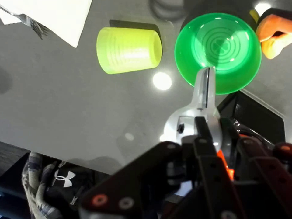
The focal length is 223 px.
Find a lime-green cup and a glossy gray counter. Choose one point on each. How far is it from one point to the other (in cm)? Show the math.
Lime-green cup: at (129, 50), depth ≈ 33.1 cm
Glossy gray counter: at (79, 115), depth ≈ 57.9 cm
Difference in the image plane ≈ 20.7 cm
Depth difference = 57.9 - 33.1 = 24.8 cm
Total distance = √(difference in the image plane² + depth difference²) = √(20.7² + 24.8²) = 32.3 cm
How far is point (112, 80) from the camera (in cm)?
46.6
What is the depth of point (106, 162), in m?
0.678
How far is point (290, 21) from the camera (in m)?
0.276
